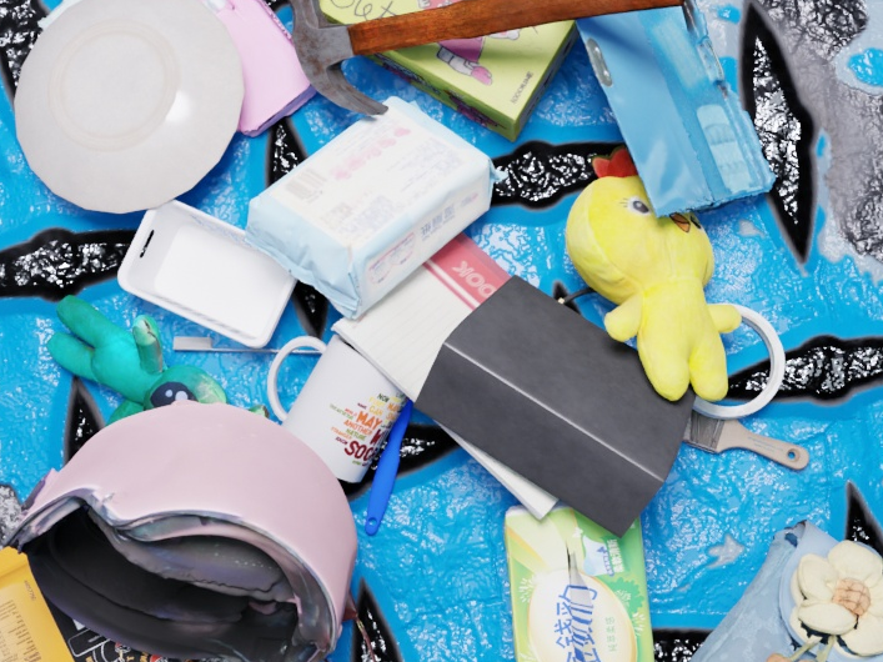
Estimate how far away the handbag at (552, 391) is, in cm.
86.0
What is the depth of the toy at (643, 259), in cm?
86.9
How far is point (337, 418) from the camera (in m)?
0.85
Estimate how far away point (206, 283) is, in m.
0.89
